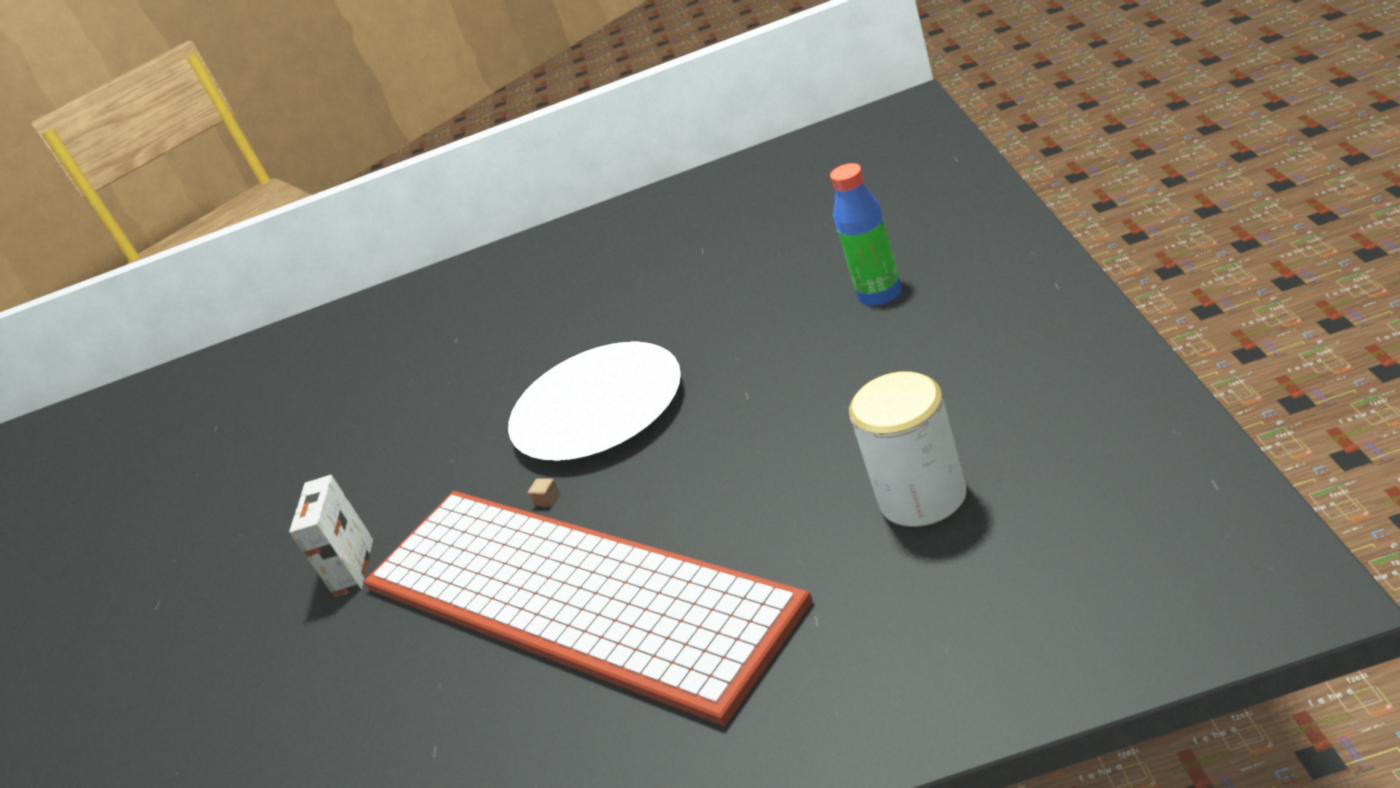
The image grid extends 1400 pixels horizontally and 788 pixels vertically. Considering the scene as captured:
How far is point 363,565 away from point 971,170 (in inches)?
32.01

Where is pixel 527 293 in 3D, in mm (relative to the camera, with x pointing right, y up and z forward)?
(-218, 127, 1568)

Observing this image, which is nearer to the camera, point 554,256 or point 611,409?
point 611,409

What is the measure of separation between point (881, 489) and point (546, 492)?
348 millimetres

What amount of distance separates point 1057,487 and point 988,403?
5.20 inches

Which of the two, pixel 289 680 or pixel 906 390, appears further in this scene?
pixel 289 680

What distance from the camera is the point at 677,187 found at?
65.81 inches

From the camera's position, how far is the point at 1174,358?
1081mm

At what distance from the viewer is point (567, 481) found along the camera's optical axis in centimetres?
122.4

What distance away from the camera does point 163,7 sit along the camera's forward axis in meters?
3.90

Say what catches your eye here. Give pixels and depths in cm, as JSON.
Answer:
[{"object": "box", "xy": [332, 536], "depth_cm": 116.6}, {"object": "cube", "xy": [543, 492], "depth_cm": 118.9}]

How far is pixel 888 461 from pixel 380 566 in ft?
1.69

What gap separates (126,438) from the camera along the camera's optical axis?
160.7 centimetres

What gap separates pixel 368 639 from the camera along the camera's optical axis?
1131 millimetres

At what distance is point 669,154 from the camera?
1760 mm

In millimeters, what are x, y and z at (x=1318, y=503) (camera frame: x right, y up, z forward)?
(949, -168, 1904)

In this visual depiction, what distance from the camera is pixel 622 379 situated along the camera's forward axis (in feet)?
4.37

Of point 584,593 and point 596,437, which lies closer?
point 584,593
